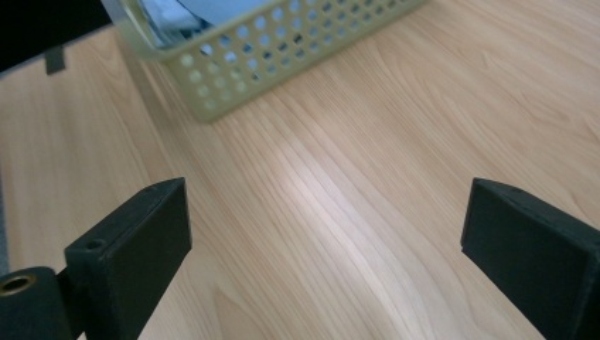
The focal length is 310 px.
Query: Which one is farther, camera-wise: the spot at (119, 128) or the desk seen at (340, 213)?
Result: The spot at (119, 128)
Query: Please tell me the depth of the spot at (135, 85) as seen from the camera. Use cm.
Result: About 31.3 centimetres
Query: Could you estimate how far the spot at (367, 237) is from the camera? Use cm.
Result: About 20.8 centimetres
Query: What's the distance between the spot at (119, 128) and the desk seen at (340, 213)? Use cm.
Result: About 22.0 centimetres
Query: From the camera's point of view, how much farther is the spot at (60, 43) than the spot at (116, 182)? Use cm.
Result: About 82.7 centimetres
